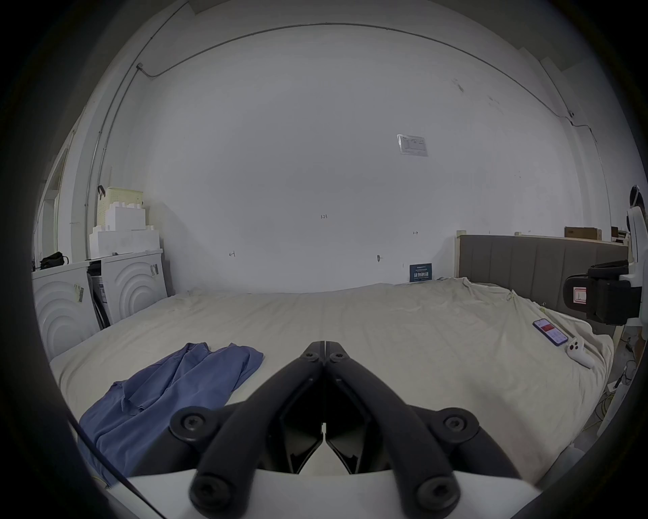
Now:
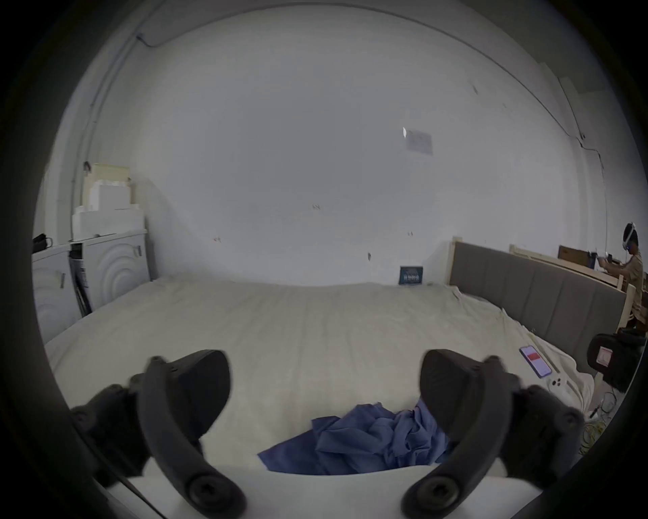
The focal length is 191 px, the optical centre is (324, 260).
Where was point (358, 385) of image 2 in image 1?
[377, 366]
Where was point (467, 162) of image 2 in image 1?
[461, 158]
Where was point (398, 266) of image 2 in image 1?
[407, 265]
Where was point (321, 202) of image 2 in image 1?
[328, 211]
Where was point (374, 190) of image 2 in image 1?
[375, 194]
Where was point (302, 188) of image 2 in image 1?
[308, 199]
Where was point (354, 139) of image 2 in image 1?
[352, 149]
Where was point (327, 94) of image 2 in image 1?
[322, 110]
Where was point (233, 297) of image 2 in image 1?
[251, 305]
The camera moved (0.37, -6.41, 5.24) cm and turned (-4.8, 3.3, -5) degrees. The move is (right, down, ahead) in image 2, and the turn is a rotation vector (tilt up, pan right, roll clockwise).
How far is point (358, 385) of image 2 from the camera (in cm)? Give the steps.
In image 1: (377, 366)
Lens distortion: too large to triangulate
Depth by eye ≈ 40.1 cm
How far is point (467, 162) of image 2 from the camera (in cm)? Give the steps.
In image 1: (461, 158)
Lens distortion: too large to triangulate
Depth by eye ≈ 104.7 cm
